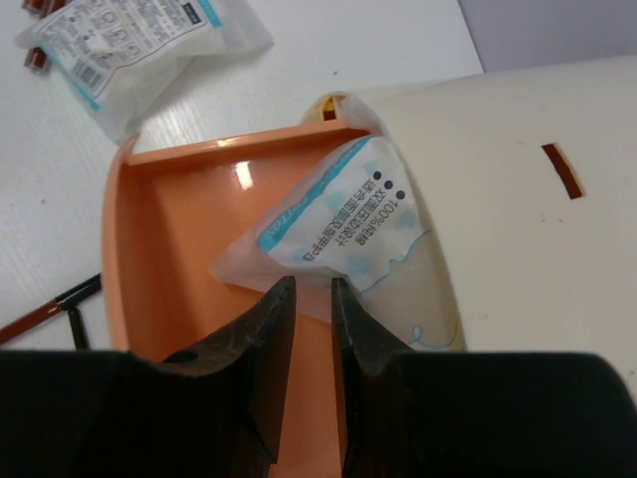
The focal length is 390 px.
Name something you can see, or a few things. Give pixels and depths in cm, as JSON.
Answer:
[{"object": "cream cylinder", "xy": [537, 199], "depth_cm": 13.0}, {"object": "white-and-blue packet", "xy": [338, 224], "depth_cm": 14.2}]

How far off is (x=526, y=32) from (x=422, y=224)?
0.283 meters

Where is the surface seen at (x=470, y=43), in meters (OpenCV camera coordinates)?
(0.141, -0.191, 0.383)

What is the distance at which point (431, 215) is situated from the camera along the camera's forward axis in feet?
0.401

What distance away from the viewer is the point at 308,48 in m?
0.349

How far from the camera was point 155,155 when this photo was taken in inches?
5.66

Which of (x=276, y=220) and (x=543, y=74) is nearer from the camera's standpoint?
(x=276, y=220)

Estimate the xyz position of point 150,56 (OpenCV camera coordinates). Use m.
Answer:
(-0.129, -0.131, 0.282)

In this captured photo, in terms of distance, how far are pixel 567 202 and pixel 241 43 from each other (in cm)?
28.2

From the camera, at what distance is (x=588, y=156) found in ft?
0.458

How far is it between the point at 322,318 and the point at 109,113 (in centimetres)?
23.2

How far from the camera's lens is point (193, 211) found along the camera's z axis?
16.7cm

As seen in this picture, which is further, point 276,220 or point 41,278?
point 41,278

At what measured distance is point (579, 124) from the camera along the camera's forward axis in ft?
0.483

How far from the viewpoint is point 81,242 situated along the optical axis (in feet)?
1.044

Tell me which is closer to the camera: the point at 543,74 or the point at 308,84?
the point at 543,74

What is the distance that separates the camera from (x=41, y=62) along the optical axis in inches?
11.79

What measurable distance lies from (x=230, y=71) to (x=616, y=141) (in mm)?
291
